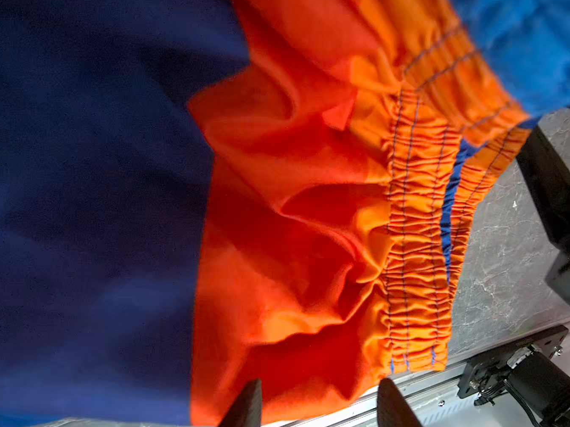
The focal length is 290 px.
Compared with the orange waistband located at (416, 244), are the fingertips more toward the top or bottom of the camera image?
bottom

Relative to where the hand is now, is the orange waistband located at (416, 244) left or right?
right

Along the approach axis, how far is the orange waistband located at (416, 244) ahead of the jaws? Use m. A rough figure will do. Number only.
0.07

